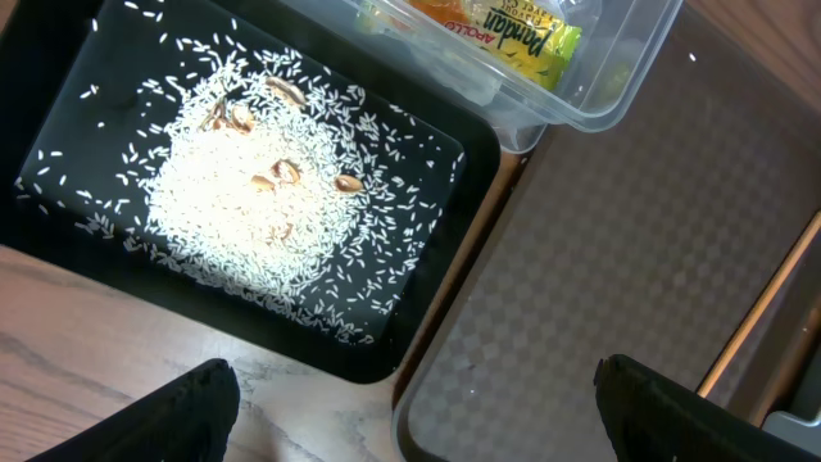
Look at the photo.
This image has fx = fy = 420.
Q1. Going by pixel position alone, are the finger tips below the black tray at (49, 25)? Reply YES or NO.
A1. YES

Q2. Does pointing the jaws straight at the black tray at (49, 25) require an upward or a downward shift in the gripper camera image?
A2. up

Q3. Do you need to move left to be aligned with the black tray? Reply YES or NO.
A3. YES

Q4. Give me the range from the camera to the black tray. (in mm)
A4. 231

